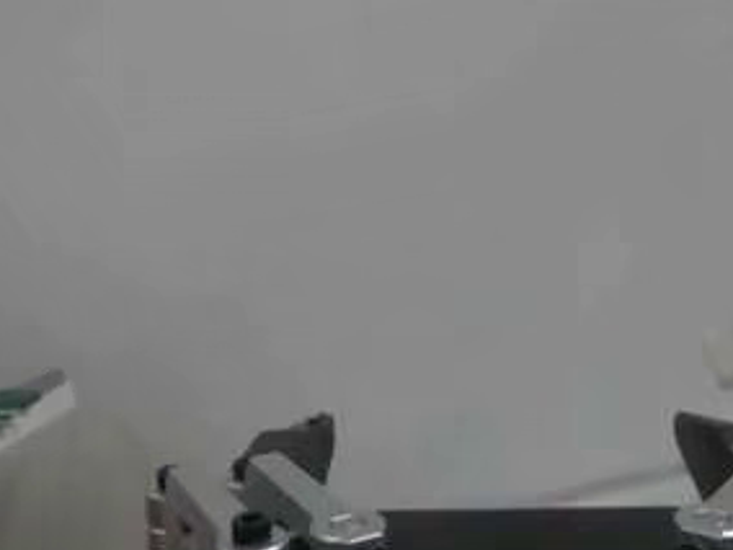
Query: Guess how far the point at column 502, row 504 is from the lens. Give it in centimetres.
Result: Somewhere near 74.0 centimetres.
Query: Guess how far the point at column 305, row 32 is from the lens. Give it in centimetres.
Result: Somewhere near 68.9 centimetres.
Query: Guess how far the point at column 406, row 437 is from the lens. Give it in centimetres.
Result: Somewhere near 74.1 centimetres.
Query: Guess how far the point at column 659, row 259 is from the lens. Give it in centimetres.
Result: Somewhere near 67.0 centimetres.
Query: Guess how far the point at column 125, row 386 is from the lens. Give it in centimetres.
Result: Somewhere near 77.8 centimetres.
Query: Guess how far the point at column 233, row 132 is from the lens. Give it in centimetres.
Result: Somewhere near 71.6 centimetres.
